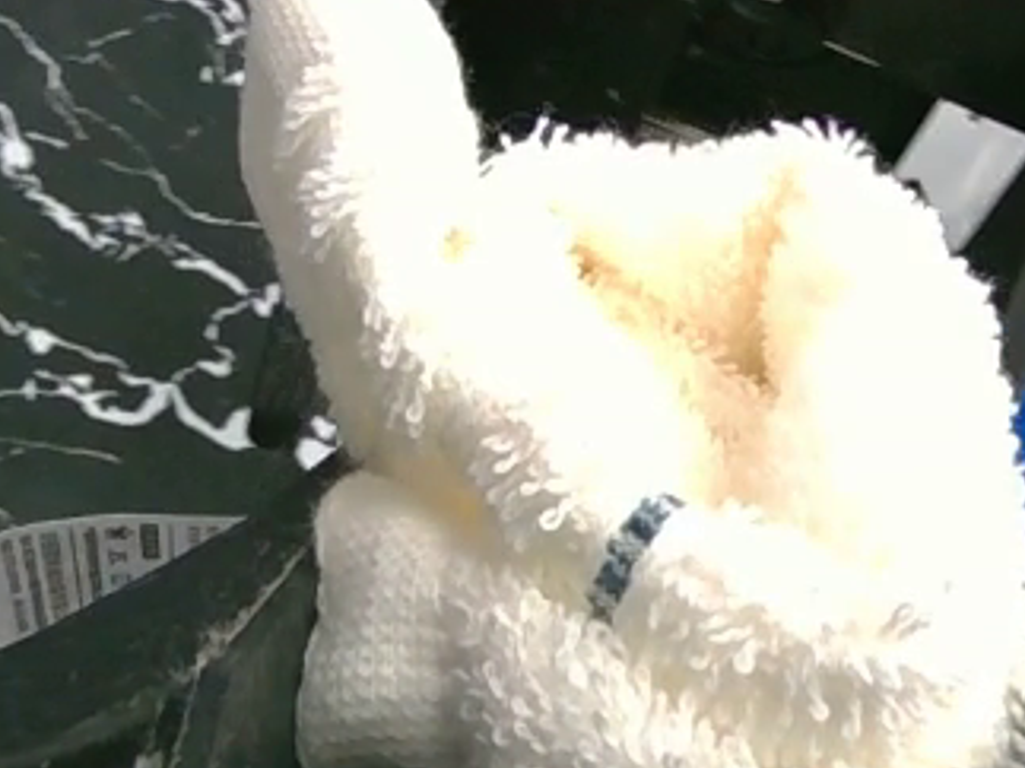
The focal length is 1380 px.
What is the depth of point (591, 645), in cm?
8.0
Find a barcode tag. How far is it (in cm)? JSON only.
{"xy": [49, 566], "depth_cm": 34.9}
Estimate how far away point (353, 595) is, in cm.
9.2
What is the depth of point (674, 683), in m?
0.078
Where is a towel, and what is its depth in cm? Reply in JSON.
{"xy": [674, 690], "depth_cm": 7.8}
